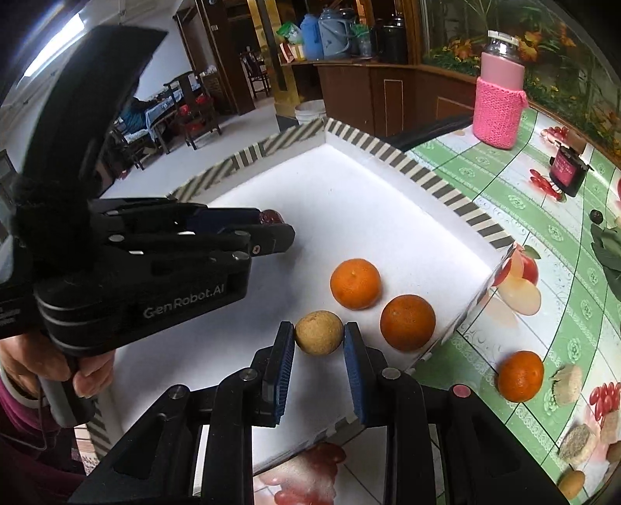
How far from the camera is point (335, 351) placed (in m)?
0.134

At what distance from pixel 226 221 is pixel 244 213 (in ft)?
0.048

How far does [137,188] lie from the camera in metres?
2.172

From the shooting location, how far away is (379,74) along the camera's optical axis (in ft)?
2.996

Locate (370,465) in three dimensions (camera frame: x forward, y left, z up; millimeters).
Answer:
(96, -30, -109)

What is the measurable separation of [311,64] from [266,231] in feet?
6.444

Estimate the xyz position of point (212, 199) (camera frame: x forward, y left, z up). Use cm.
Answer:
(21.8, 10.5, 6.8)

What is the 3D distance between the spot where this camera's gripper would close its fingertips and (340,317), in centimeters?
2.2

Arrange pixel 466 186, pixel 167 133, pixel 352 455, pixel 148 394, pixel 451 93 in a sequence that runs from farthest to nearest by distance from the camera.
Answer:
pixel 167 133, pixel 451 93, pixel 466 186, pixel 148 394, pixel 352 455

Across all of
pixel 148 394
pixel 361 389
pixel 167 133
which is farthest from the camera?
pixel 167 133

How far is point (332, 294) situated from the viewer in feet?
0.478

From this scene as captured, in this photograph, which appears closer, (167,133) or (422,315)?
(422,315)

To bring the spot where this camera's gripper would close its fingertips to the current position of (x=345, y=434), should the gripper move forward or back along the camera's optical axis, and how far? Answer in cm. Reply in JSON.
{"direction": "back", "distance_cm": 1.9}

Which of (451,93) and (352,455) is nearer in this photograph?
(352,455)

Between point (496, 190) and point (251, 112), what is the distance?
360.4cm

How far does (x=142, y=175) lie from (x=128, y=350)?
3382mm

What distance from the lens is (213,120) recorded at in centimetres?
247.5

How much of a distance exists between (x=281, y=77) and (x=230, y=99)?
70.10 inches

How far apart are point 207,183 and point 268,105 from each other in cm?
361.5

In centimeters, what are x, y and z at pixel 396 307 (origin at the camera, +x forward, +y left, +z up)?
(12.1, -4.2, -2.1)

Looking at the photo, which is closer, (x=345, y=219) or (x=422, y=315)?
(x=422, y=315)

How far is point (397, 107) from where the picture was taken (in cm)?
106.7

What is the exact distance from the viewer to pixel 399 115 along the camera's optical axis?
43.61 inches

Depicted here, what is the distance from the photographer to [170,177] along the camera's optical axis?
80.78 inches

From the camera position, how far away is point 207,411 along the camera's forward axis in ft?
0.209

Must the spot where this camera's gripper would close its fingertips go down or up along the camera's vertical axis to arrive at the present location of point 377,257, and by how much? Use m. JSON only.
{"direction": "up", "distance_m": 0.044}

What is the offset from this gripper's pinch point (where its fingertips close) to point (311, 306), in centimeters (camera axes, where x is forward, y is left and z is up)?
(2.3, 0.5, 1.1)
